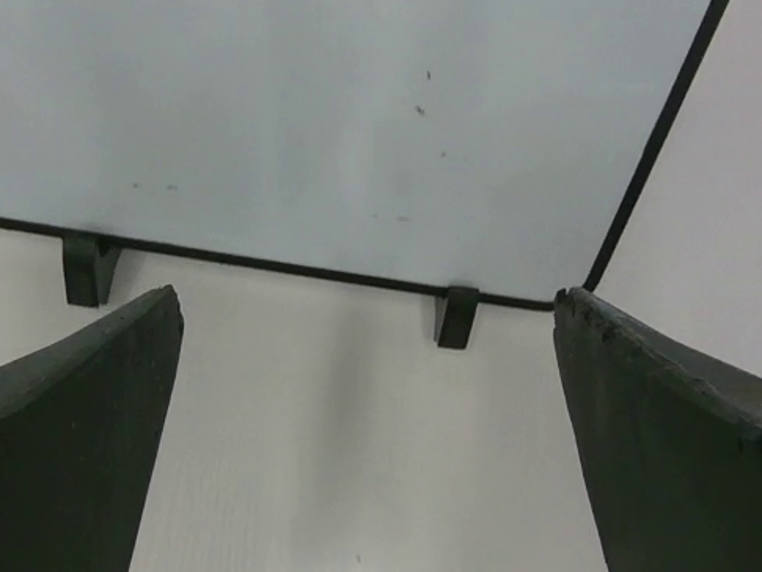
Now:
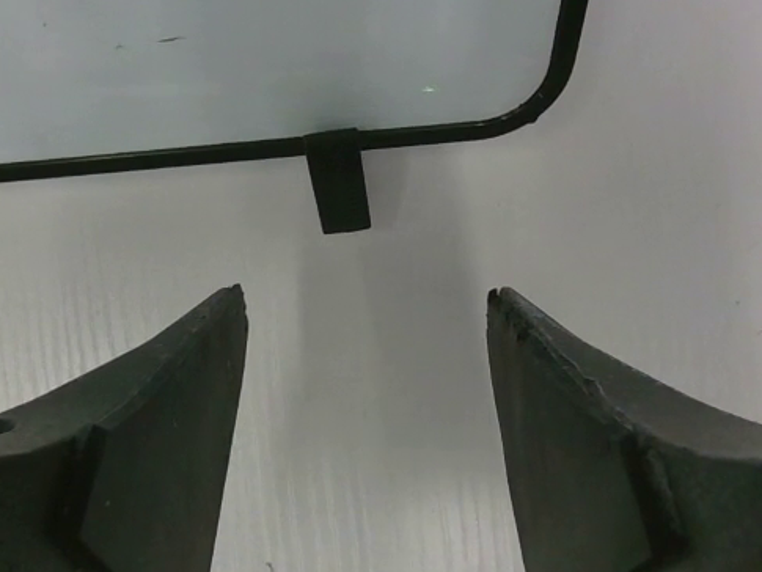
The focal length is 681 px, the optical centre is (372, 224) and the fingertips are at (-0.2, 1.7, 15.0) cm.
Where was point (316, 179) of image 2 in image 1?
[447, 313]
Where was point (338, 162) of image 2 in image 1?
[462, 307]
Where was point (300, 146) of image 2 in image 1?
[445, 292]
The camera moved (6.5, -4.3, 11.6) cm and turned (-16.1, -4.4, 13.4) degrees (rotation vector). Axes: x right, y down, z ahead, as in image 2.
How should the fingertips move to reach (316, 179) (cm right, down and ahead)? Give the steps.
In image 1: (447, 313)
Lens distortion: small
With the camera's turn undone = (447, 313) rotated by (16.1, 4.4, -13.4) degrees = (497, 95)
Disparity in x = 497 - 316 = 181 px
Pixels from centre = 497 - 372 = 125 px
Depth = (focal length * move right - pixels from centre * move ahead) / disparity = (681 * 6.5 - 125 * 11.6) / 181 = (4426.5 - 1450) / 181 = 2976.5 / 181 = 16.4 cm
Right of the camera = (x - centre x) * depth / focal length = (316 - 372) * 16.4 / 681 = -1.3 cm
Down from the camera = (y - centre y) * depth / focal length = (179 - 224) * 16.4 / 681 = -1.1 cm
Offset = (right, down, depth) - fingertips = (-1.3, -1.1, 16.4) - (-0.2, 1.7, 15.0) = (-1.1, -2.8, 1.4) cm
Would the fingertips close on that exact spot? no
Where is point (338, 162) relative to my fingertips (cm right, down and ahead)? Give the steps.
In image 1: (462, 307)
Lens distortion: small
With the camera's turn undone = (462, 307) rotated by (16.1, 4.4, -13.4) degrees = (511, 86)
Disparity in x = 511 - 338 = 173 px
Pixels from centre = 511 - 372 = 139 px
Depth = (focal length * move right - pixels from centre * move ahead) / disparity = (681 * 6.5 - 139 * 11.6) / 173 = (4426.5 - 1612.4) / 173 = 2814.1 / 173 = 16.3 cm
Right of the camera = (x - centre x) * depth / focal length = (338 - 372) * 16.3 / 681 = -0.8 cm
Down from the camera = (y - centre y) * depth / focal length = (162 - 224) * 16.3 / 681 = -1.5 cm
Offset = (right, down, depth) - fingertips = (-0.8, -1.5, 16.3) - (-0.2, 1.7, 15.0) = (-0.6, -3.2, 1.3) cm
Would the fingertips close on that exact spot? no
